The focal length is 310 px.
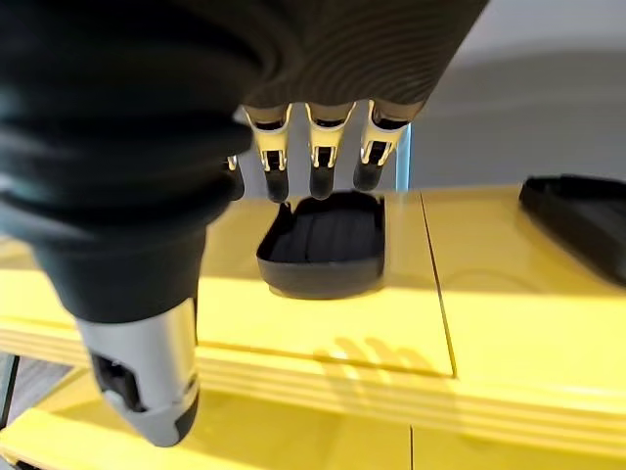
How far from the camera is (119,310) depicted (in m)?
0.07

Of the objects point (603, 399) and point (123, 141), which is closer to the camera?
point (123, 141)

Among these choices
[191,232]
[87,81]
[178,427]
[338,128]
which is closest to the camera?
[87,81]

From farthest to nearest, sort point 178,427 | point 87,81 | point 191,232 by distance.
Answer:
point 178,427 > point 191,232 > point 87,81

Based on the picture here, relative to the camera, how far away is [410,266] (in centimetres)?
31.4

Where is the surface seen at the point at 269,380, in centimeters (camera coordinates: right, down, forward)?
(-2.1, 9.7, 23.1)

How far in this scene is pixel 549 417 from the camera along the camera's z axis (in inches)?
6.85

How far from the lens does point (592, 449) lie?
0.566 feet

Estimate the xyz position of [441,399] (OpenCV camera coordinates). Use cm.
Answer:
(8.8, 9.2, 19.1)

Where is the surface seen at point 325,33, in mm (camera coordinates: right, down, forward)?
(6, -46, 66)

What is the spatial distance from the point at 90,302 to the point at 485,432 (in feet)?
0.73

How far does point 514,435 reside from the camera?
0.603 ft

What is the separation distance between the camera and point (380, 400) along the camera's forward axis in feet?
0.67

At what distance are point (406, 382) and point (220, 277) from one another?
8.69 inches

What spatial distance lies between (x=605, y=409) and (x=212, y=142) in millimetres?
237

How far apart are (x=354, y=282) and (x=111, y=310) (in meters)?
0.23

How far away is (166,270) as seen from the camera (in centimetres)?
6.8

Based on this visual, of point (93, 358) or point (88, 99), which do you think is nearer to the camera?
point (88, 99)

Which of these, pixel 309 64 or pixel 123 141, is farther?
pixel 309 64

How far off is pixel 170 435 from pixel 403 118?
132mm

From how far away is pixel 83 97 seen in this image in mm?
44

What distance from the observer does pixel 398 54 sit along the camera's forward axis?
0.246ft
